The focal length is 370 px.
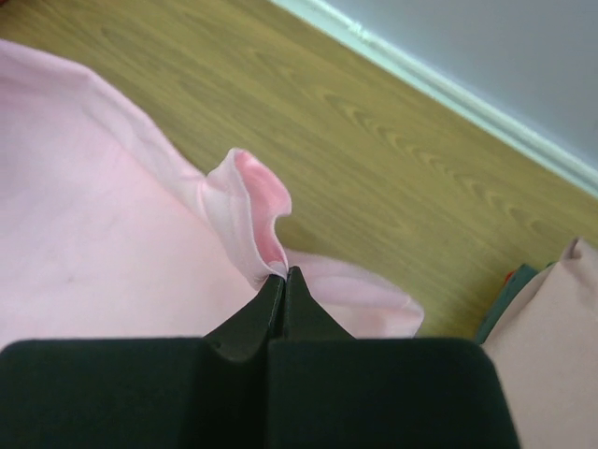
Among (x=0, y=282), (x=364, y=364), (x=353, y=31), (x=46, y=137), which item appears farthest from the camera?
(x=353, y=31)

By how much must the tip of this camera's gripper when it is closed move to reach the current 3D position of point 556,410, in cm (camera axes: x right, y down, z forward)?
(17.0, 9.9, 8.5)

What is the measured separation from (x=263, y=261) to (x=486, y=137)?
297 millimetres

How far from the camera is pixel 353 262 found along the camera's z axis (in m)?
0.339

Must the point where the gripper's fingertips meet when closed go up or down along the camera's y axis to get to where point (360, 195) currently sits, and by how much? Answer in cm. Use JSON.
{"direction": "up", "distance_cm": 4.9}

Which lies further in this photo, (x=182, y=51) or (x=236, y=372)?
(x=182, y=51)

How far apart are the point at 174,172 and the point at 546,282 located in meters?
0.316

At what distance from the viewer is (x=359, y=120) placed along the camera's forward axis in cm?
37.4

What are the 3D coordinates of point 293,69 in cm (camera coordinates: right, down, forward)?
(-0.8, -16.7, 39.0)

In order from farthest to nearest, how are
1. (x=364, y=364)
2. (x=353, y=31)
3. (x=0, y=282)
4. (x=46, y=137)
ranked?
(x=353, y=31), (x=46, y=137), (x=0, y=282), (x=364, y=364)

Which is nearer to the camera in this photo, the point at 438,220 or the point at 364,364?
the point at 364,364

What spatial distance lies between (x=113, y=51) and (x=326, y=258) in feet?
1.060

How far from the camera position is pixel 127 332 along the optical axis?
32.3 cm

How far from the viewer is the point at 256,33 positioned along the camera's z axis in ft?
1.317

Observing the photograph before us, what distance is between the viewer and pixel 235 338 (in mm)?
79

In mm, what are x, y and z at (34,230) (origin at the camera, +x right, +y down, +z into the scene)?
(-256, 4, 347)

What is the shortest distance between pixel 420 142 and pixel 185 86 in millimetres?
252

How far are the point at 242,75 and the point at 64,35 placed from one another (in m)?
0.209

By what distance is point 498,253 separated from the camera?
0.340 meters

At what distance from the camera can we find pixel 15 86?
1.204 feet

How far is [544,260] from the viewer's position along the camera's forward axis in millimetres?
338

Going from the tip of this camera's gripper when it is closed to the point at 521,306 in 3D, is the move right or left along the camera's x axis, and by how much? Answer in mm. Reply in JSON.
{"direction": "right", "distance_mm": 166}

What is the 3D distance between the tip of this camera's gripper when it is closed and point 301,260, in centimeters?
18.7

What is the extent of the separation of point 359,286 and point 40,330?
0.940ft

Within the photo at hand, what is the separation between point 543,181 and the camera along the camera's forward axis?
357 mm

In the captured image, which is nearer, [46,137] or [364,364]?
[364,364]

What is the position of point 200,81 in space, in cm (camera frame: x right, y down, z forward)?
(-10.7, -15.3, 38.7)
